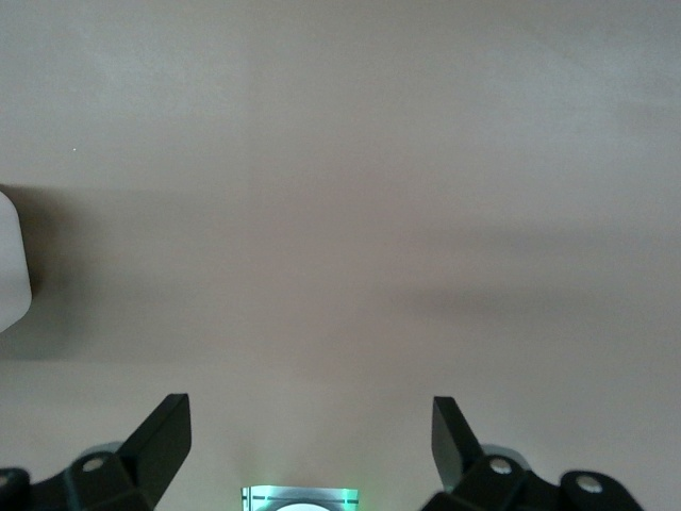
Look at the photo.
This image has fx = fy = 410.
**If I'm looking through this camera, how far away is the spot at [96, 116]?
A: 266 mm
B: 507 mm**
B

**How much distance separates the camera from the spot at [450, 470]?
A: 75 mm
B: 131 mm**
B

**How far off is the spot at [603, 311] from the spot at [427, 373]?
A: 268 mm
B: 137 mm
C: 525 mm
D: 70 mm**
A

**distance from camera to the spot at [370, 258]?
A: 288 mm
B: 562 mm
C: 147 mm**
B

